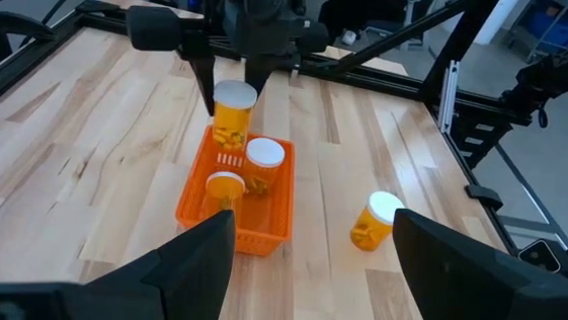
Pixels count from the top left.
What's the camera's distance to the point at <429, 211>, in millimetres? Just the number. 483
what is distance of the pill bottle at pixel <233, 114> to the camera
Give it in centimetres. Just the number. 33.3
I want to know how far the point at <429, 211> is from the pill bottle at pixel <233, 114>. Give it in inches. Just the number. 13.0
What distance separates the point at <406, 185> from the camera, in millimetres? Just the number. 513
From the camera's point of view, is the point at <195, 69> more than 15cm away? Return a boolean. True
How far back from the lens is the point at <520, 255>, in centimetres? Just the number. 43.7
